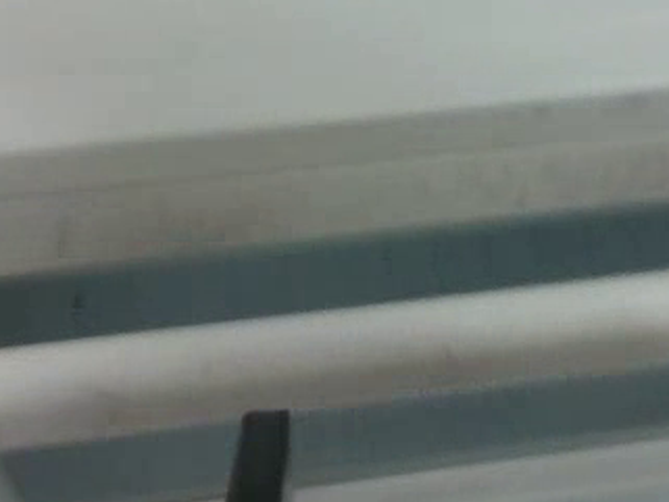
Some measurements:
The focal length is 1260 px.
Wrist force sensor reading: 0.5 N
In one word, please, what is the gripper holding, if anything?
Nothing
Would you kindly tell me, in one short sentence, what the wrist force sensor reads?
The wrist force sensor reads 0.5 N.
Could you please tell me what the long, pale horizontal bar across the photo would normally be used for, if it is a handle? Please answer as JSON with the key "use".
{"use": "gripping to pull something open or push it closed"}
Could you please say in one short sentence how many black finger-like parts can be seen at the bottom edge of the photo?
There is one black finger-like part at the bottom edge.
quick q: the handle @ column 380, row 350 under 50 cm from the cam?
Yes
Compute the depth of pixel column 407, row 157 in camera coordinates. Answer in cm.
30.5
